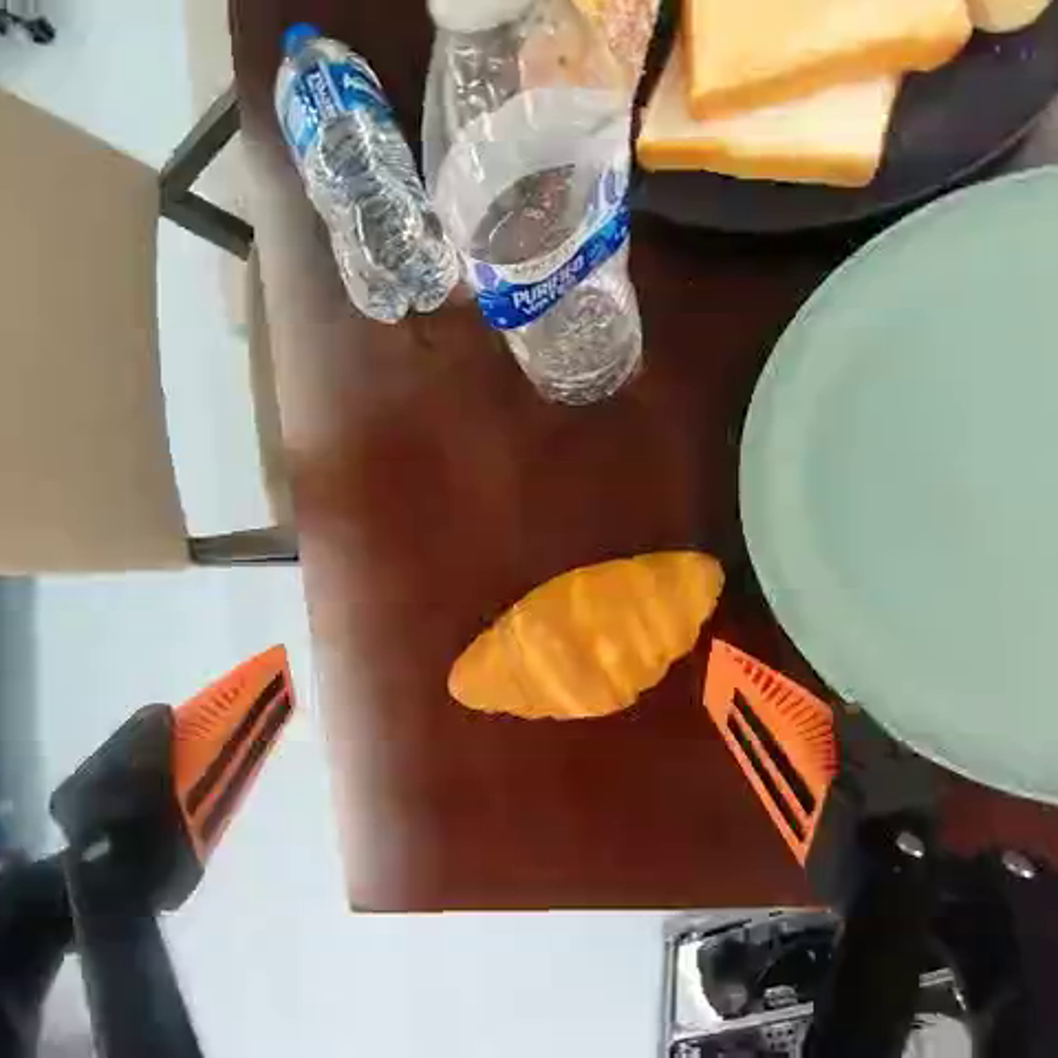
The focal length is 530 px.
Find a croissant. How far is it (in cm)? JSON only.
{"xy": [589, 640], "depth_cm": 22.8}
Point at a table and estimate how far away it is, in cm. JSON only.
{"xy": [457, 843], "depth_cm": 28.4}
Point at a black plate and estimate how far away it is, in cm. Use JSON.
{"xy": [981, 115], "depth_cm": 22.2}
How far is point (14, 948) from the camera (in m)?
0.10
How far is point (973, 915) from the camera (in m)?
0.10
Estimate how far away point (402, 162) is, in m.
0.28
